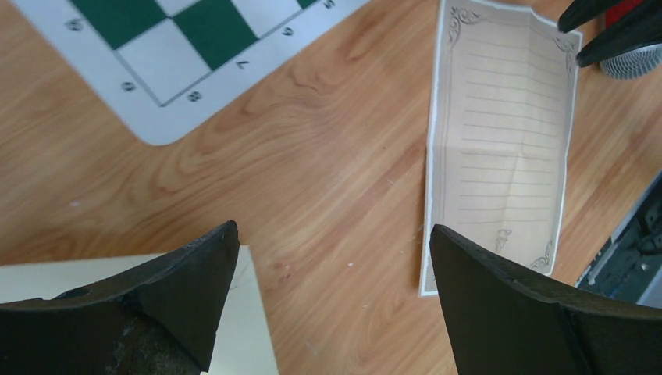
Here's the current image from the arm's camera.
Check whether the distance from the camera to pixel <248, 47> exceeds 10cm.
yes
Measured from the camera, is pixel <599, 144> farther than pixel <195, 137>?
yes
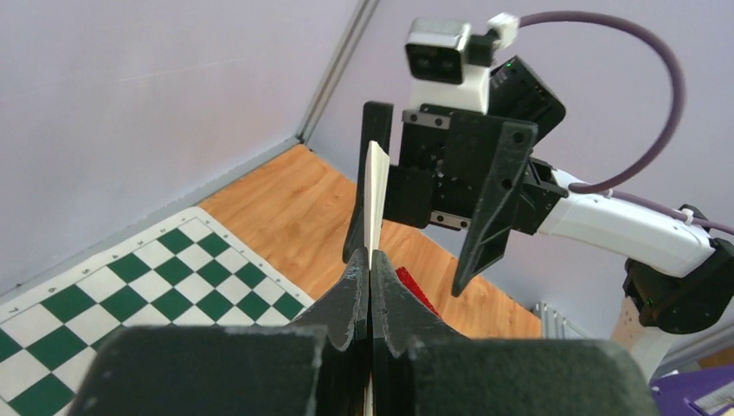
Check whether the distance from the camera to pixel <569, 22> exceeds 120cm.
no
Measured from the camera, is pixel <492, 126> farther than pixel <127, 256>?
no
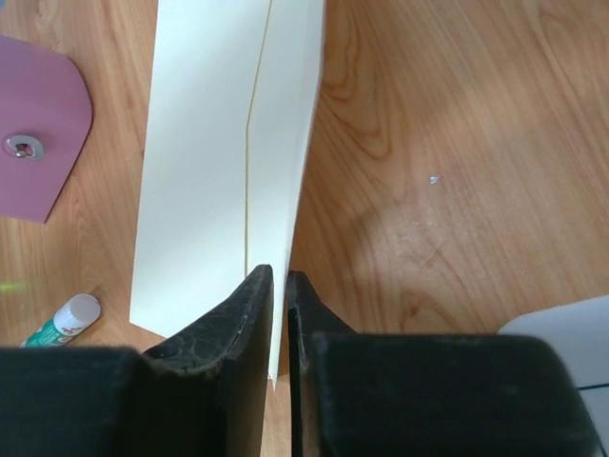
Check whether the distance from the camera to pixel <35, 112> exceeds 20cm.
yes
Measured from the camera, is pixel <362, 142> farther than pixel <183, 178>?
no
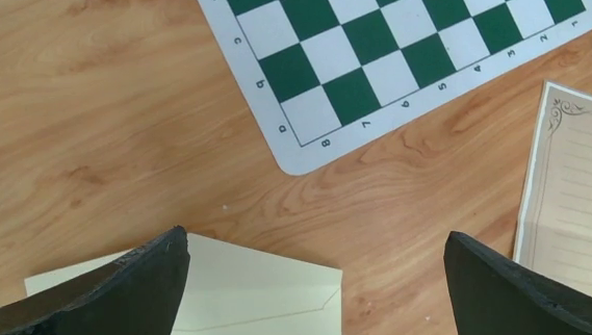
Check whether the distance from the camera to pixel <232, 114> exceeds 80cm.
no
